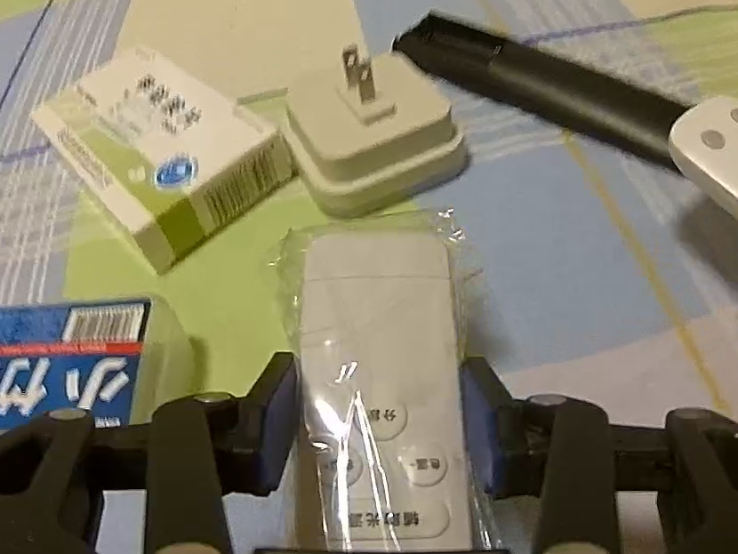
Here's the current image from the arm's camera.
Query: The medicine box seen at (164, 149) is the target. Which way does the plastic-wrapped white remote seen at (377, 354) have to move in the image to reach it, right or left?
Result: Left
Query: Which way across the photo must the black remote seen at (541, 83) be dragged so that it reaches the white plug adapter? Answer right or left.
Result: Left
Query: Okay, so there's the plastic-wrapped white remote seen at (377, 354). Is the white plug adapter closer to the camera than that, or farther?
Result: Farther
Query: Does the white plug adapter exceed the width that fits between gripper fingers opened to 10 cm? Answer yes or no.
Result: No
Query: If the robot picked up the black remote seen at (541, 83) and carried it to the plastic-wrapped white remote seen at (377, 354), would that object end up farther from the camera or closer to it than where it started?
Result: Closer
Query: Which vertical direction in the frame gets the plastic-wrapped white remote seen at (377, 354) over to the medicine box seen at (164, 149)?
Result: Up
